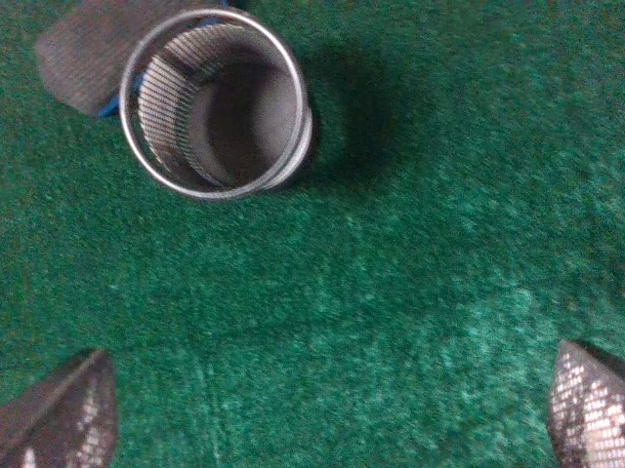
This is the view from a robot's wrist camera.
What is the Euclidean distance between the surface at 468,18 and the surface at 534,237?
1. 9.4 cm
2. 32.2 cm
3. 14.1 cm
4. 21.3 cm
Answer:
3. 14.1 cm
What is the Euclidean distance between the surface at 137,292 and the surface at 55,85?
1. 13.7 cm
2. 6.3 cm
3. 29.9 cm
Answer:
1. 13.7 cm
What is the Euclidean distance between the surface at 111,209 and the surface at 525,271?
1. 26.6 cm
2. 12.3 cm
Answer:
1. 26.6 cm
Give me the depth of the surface at 111,209.
1. 38.7 cm
2. 19.6 cm
Answer:
1. 38.7 cm
Compute the depth of the surface at 137,292 in camera coordinates.
1. 175.7 cm
2. 38.9 cm
3. 82.7 cm
Answer:
2. 38.9 cm
